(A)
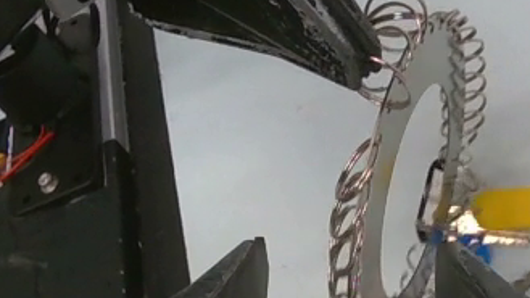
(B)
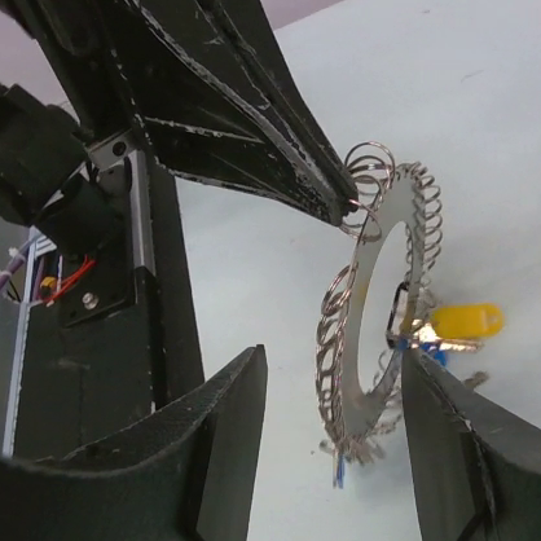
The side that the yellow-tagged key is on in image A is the right.
